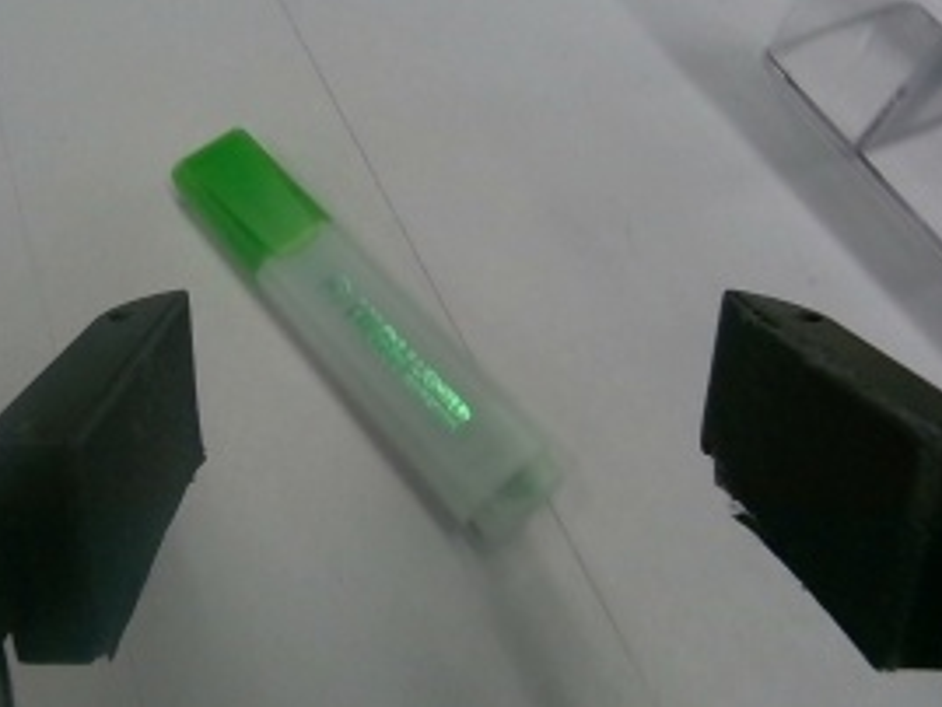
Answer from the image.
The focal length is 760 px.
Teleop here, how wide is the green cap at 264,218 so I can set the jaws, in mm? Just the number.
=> 22
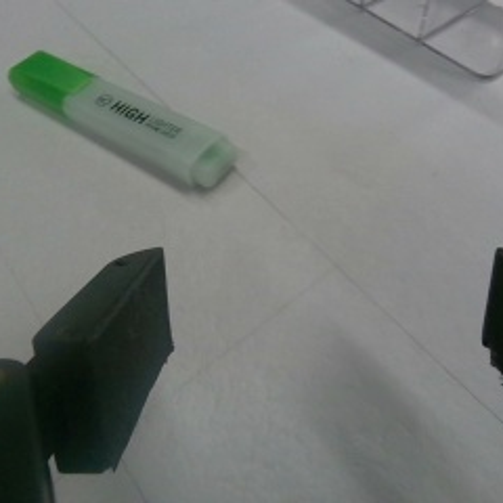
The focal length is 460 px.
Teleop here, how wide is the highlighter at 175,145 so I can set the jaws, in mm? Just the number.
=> 25
